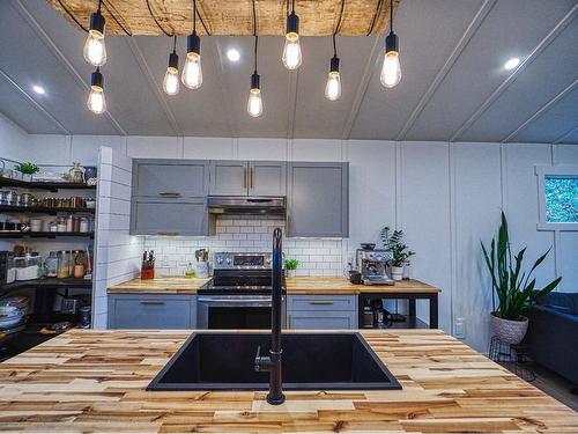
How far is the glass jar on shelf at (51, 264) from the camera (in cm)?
310.5
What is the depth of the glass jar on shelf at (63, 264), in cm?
307.6
